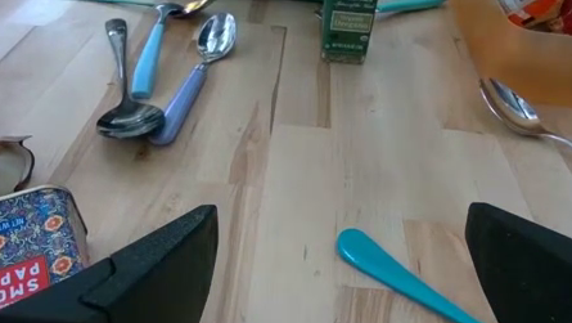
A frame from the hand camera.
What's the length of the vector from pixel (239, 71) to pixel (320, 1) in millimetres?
roughly 172 millimeters
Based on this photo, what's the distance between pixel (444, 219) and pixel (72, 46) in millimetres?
roughly 340 millimeters
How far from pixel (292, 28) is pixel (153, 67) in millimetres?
roughly 152 millimeters
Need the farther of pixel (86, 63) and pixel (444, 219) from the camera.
pixel (86, 63)
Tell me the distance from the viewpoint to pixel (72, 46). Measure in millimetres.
roughly 374 millimeters
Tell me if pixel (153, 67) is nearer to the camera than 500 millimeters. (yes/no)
yes
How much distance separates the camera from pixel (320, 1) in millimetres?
roughly 471 millimeters
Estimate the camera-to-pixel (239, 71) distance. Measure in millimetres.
roughly 361 millimeters
